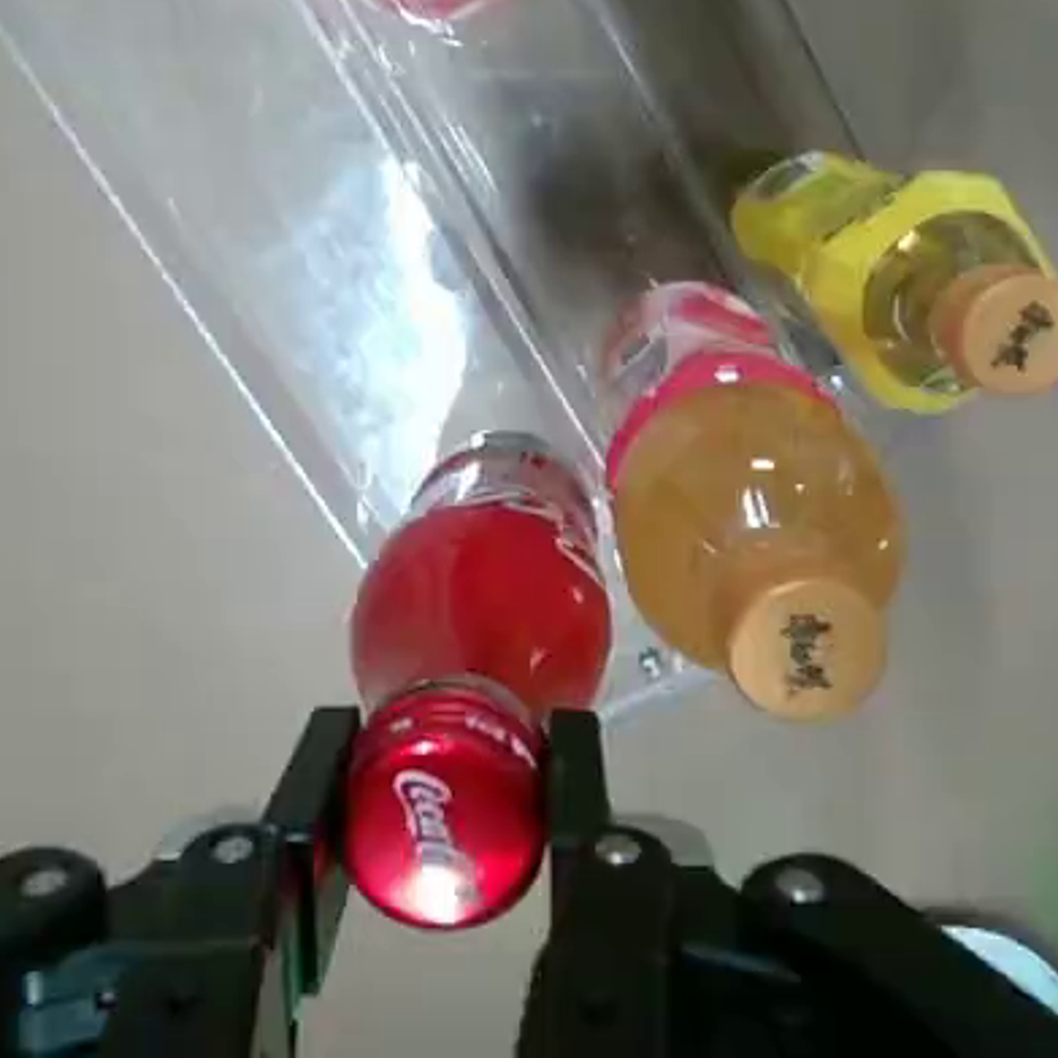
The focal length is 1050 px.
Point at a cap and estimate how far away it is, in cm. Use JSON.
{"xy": [445, 802], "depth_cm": 12.8}
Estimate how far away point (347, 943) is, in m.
0.587
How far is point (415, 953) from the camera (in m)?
0.587
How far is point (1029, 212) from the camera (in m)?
0.452
